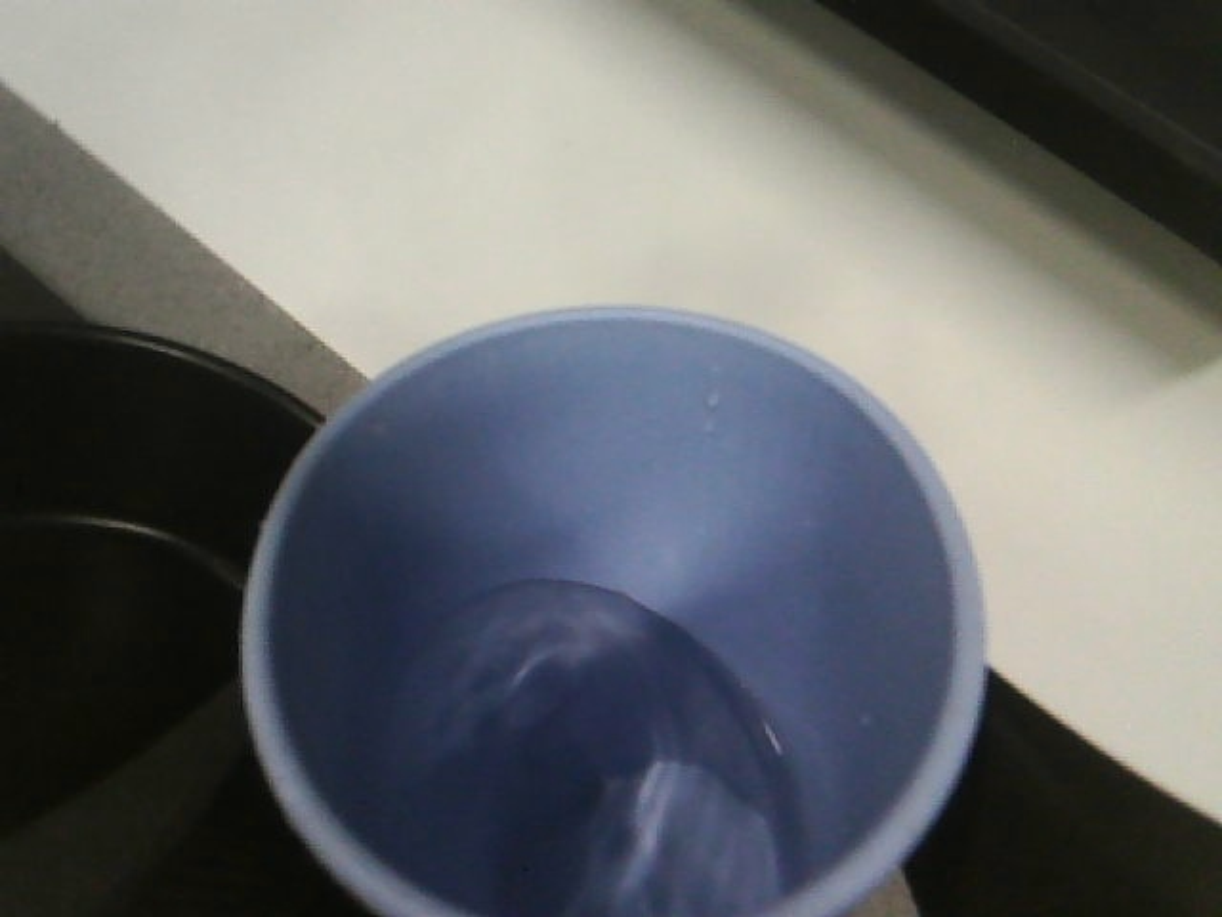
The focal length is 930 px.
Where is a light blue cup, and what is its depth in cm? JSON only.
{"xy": [631, 459], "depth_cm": 13.4}
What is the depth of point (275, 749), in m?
0.085
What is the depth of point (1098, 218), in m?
0.337
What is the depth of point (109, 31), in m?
0.478
